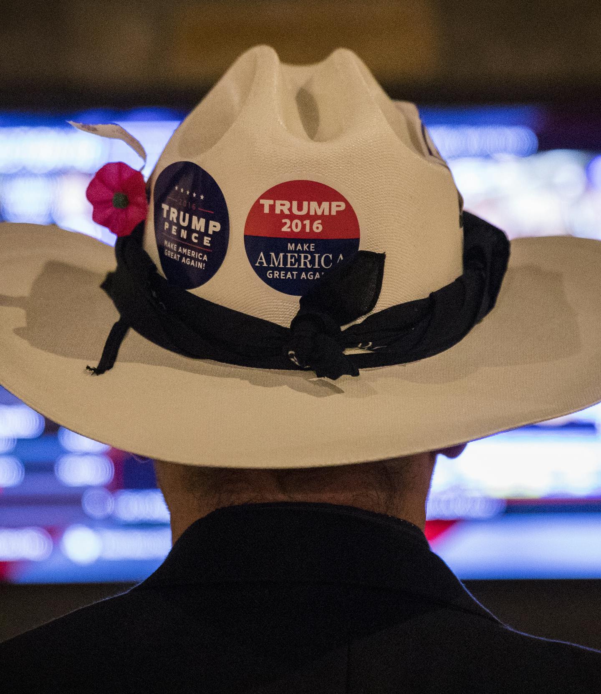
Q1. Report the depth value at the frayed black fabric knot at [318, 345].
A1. 591 mm

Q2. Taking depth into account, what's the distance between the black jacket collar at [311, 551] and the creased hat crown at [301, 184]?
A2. 203 mm

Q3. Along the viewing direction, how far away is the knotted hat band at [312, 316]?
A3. 598 mm

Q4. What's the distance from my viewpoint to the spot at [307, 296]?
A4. 606 mm

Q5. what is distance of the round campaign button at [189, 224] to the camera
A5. 621 mm

